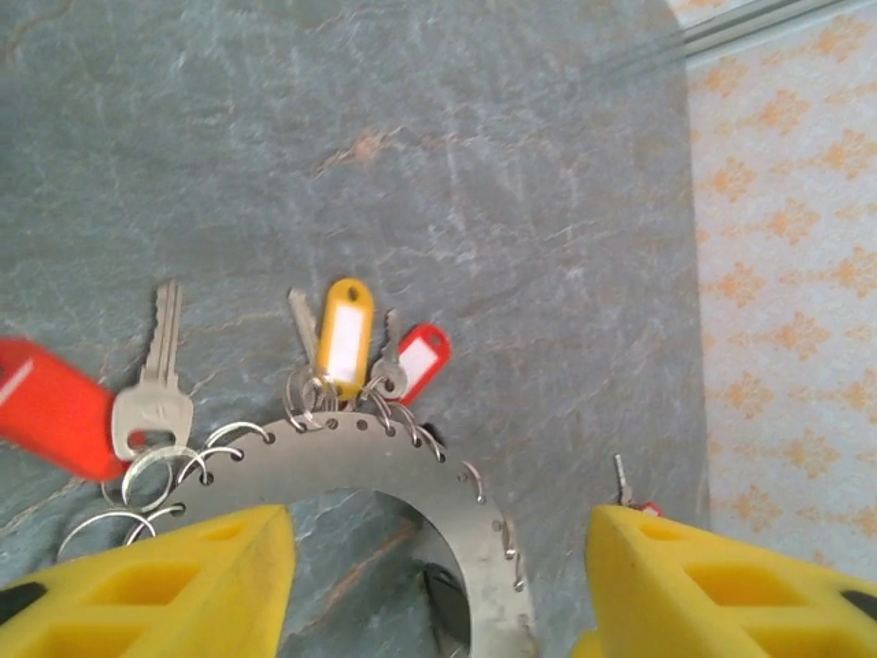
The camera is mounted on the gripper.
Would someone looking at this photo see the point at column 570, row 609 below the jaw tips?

Yes.

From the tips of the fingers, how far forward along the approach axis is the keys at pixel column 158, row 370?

2.7 inches or so.

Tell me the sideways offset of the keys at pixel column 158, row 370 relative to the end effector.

Around 3.3 inches to the left.

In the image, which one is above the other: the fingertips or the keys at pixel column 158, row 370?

In the image, the keys at pixel column 158, row 370 is above the fingertips.

